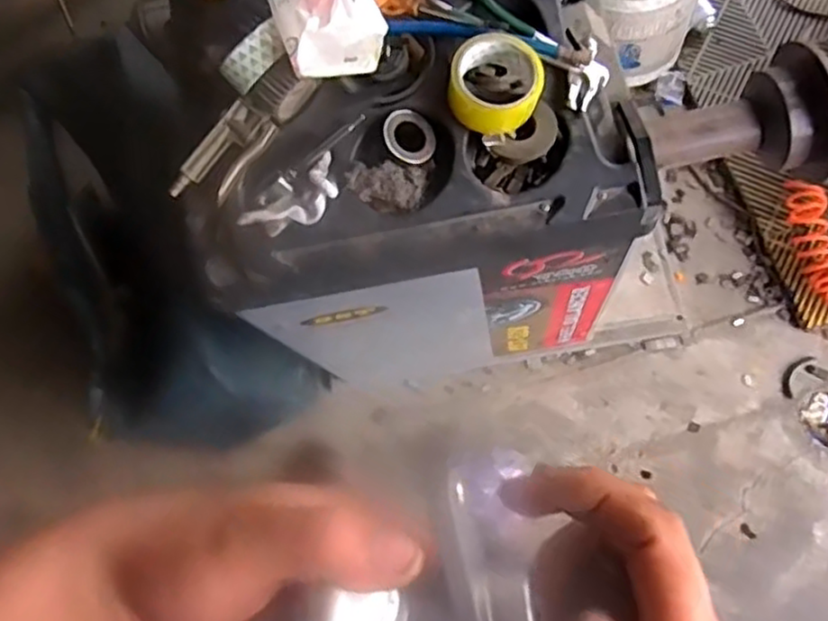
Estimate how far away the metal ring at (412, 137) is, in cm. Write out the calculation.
Edge pixels: (409, 108), (409, 166)
Real size ≈ 5.9 cm
Size in pixels = 166 − 108 = 58 px
Focal length ≈ 720 px
Distance = focal length × real size / size in pixels = 720 × 5.9 / 58 = 73.2 cm
